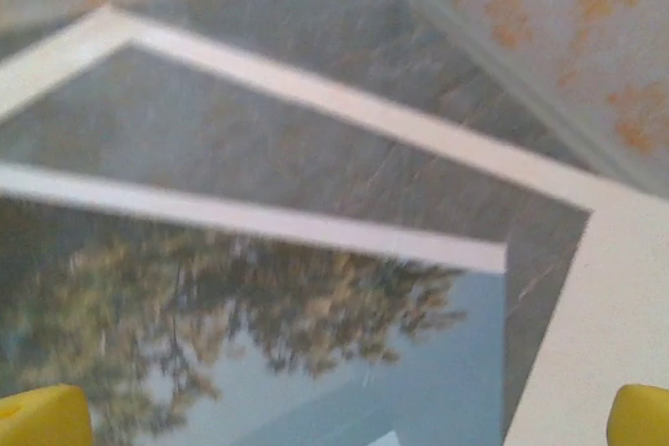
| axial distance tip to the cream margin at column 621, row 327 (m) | 0.095 |
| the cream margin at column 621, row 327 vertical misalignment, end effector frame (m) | down by 0.056 |
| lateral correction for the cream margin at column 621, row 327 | right |
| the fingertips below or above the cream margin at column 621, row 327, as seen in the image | below |
